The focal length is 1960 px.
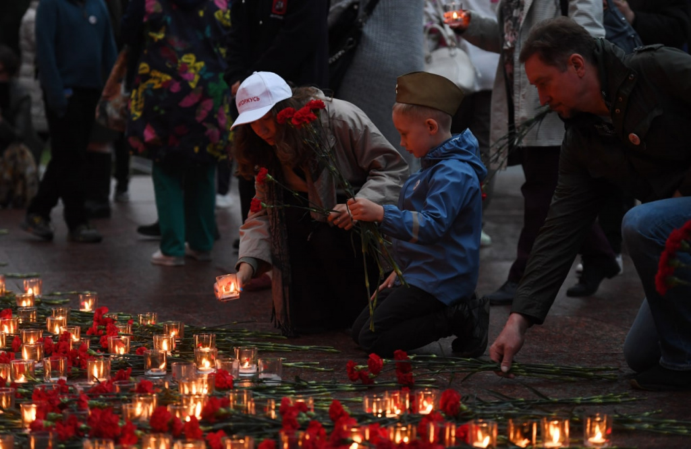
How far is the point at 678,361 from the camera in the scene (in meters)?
6.56

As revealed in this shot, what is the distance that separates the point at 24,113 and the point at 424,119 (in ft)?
40.3

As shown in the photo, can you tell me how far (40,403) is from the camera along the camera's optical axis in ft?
17.8

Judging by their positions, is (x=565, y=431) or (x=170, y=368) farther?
(x=170, y=368)

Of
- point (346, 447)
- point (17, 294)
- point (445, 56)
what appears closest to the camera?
point (346, 447)

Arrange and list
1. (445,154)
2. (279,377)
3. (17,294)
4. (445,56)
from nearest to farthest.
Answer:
(279,377) < (445,154) < (17,294) < (445,56)

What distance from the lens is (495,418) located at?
546 centimetres

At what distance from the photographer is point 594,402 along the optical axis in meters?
6.23

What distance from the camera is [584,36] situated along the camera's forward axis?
21.5 ft

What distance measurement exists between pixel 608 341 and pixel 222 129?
4.74 m

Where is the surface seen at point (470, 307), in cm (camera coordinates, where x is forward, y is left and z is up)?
(778, -49, -33)

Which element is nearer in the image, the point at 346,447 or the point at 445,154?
the point at 346,447

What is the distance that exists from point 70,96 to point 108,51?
1.08 meters

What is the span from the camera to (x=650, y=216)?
6520 millimetres

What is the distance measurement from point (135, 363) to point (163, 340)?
27 cm

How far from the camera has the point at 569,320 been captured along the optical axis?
372 inches

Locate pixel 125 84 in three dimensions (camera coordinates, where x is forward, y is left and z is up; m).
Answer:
(17.42, 1.96, 1.24)

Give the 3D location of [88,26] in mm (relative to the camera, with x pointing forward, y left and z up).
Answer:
(15016, 1965, 1516)

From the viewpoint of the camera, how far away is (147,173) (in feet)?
101

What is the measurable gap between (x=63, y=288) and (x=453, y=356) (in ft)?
12.9

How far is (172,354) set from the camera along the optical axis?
293 inches

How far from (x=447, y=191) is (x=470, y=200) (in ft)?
0.93
